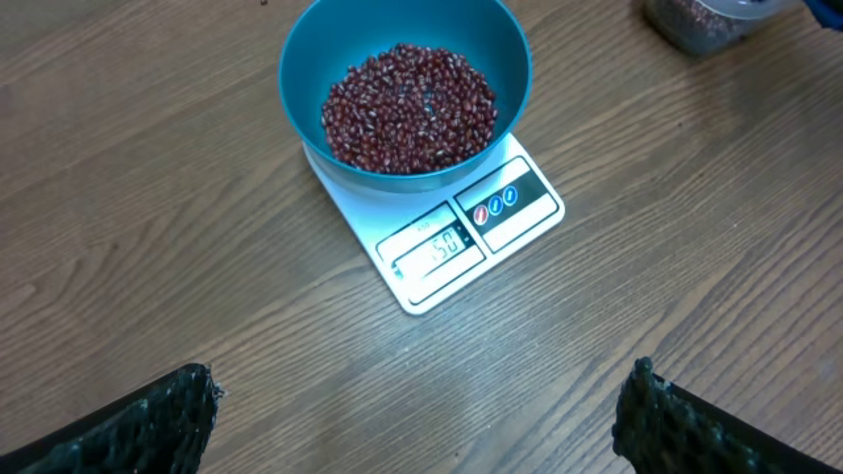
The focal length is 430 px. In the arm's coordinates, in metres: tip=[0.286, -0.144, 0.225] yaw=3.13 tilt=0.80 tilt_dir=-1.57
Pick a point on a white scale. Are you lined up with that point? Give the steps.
White scale: pixel (437, 235)
Where the gripper would land, going straight down: (425, 390)
Error right in the image ≈ 0.009 m
Error up in the image ≈ 0.114 m
Image right, in the arm's axes = (cos(yaw), sin(yaw)) = (cos(3.13), sin(3.13)) = (-1.000, 0.012)
Image up, in the arm's axes = (-sin(yaw), cos(yaw)) = (-0.012, -1.000)
Move = error right · image right + error up · image up = 0.009 · (-1.000, 0.012) + 0.114 · (-0.012, -1.000) = (-0.010, -0.114) m
Goal = tip + move = (0.286, -0.144) + (-0.010, -0.114) = (0.276, -0.258) m
Distance to move = √((-0.010)² + (-0.114)²) = 0.114 m
Lined up (within 0.02 m)? 0.114 ≥ 0.02, so no
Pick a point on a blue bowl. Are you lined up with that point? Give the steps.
Blue bowl: pixel (347, 30)
Where the gripper would land, going straight down: (425, 390)
Error right in the image ≈ -0.062 m
Error up in the image ≈ 0.262 m
Image right, in the arm's axes = (cos(yaw), sin(yaw)) = (cos(3.13), sin(3.13)) = (-1.000, 0.012)
Image up, in the arm's axes = (-sin(yaw), cos(yaw)) = (-0.012, -1.000)
Move = error right · image right + error up · image up = -0.062 · (-1.000, 0.012) + 0.262 · (-0.012, -1.000) = (0.059, -0.263) m
Goal = tip + move = (0.286, -0.144) + (0.059, -0.263) = (0.345, -0.407) m
Distance to move = √(0.059² + (-0.263)²) = 0.270 m
Lined up (within 0.02 m)? 0.270 ≥ 0.02, so no
